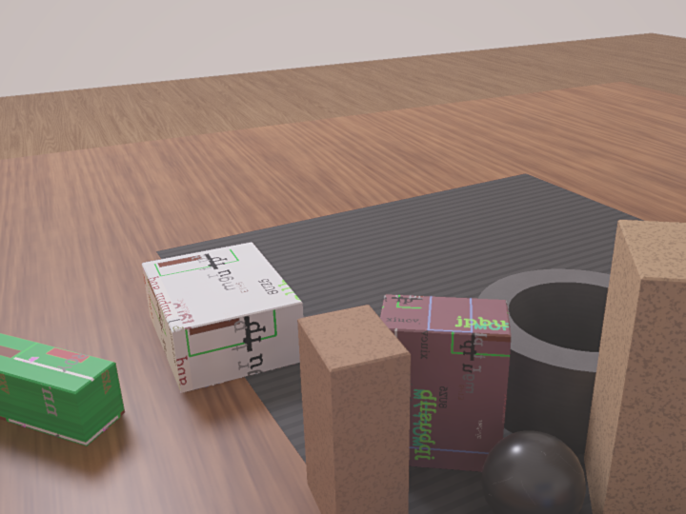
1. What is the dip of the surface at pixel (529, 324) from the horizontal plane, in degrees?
90°
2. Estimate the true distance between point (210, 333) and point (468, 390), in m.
0.15 m
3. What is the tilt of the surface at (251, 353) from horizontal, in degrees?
90°
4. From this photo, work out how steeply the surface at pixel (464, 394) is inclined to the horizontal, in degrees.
90°
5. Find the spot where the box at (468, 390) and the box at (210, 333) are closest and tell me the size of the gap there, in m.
0.07 m
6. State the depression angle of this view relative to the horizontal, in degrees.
25°
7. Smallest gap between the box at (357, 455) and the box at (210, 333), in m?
0.10 m
